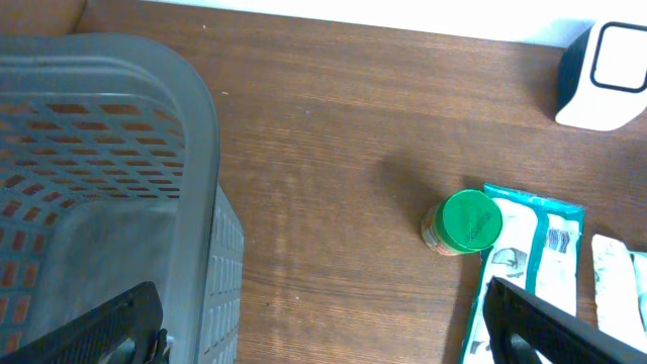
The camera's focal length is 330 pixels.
Query: Hand placement for shoving the jar toward the gripper: right or left side of it, from the camera's view?
Result: right
Query: With sorted(objs, key=lambda o: -o.x), would the jar appear after or before a detection at the image's centre column?
Result: before
